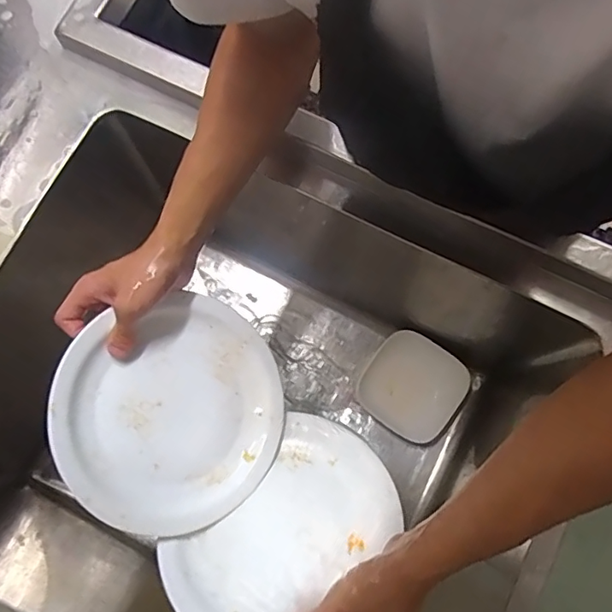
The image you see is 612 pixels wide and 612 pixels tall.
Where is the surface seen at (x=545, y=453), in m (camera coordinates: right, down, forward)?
(0.168, 0.104, 0.376)

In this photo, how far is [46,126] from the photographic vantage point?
599mm

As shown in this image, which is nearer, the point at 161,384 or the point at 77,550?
the point at 161,384

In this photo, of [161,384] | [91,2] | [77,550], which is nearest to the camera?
[161,384]

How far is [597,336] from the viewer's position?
548 millimetres

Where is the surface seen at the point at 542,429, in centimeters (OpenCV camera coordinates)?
(16.9, 8.8, 38.2)

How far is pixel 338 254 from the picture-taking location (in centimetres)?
93.4

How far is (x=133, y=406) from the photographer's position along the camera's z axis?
511mm

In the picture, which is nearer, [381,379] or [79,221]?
[79,221]

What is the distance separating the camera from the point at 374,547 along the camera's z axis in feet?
1.62

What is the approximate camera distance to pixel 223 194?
49.1 centimetres

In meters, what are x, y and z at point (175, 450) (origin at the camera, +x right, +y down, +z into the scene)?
(-0.130, 0.144, 0.522)

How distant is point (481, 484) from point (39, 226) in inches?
20.65

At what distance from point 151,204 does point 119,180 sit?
6.8 centimetres

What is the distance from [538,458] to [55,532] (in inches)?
29.08

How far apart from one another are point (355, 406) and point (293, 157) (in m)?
0.42

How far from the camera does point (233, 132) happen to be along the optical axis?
46.8 cm

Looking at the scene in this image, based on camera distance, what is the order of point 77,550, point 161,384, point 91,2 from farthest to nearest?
point 77,550, point 91,2, point 161,384

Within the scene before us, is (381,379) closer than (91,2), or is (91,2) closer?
(91,2)

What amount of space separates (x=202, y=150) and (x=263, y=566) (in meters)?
0.39

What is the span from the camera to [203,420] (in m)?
0.54

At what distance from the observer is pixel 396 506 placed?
51.4 cm

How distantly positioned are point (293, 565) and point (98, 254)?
1.487 ft
